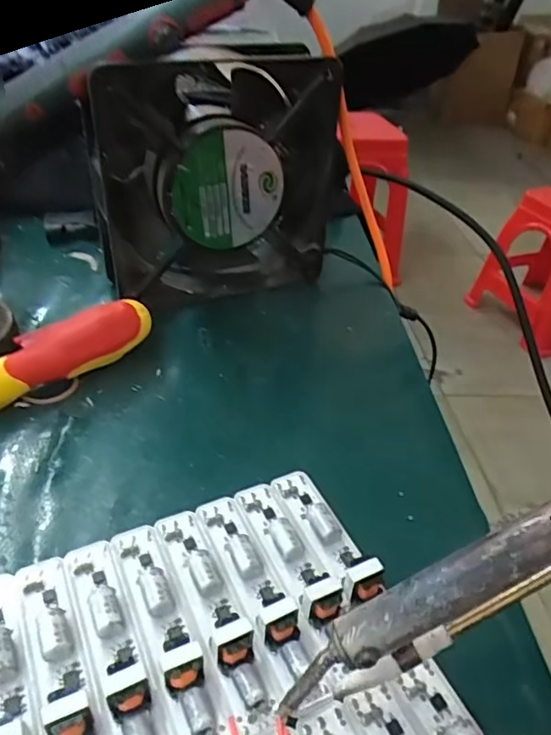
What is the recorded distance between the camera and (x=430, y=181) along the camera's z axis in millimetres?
2562

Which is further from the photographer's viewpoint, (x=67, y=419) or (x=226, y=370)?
(x=226, y=370)

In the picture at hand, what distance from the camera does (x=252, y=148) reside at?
0.918 feet

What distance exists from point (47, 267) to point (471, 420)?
1.049 metres

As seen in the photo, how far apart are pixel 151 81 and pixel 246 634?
0.225m

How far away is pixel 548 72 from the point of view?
2402 mm

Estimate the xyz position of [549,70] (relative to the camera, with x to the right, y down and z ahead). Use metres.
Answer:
(1.170, -1.267, 2.425)

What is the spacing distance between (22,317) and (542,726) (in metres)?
0.282

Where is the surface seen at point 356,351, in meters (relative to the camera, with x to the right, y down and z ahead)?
(0.042, -0.008, 0.293)

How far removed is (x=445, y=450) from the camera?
0.238 meters

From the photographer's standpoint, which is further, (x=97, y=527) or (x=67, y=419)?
(x=67, y=419)

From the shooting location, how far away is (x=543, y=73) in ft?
7.860

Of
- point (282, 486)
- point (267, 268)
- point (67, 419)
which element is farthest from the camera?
point (267, 268)

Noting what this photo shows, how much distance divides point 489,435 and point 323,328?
3.254ft

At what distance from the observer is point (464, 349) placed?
1.550 meters

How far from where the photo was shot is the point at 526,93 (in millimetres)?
2469

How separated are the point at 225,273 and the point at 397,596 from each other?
0.234 meters

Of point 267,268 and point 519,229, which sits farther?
point 519,229

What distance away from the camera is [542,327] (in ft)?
4.890

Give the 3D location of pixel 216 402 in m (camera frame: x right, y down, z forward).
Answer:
(-0.027, 0.016, 0.257)

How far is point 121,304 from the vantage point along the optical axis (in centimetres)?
26.6

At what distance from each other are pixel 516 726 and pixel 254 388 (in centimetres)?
16.0

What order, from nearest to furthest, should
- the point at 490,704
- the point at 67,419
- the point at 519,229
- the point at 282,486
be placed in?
the point at 490,704 → the point at 282,486 → the point at 67,419 → the point at 519,229
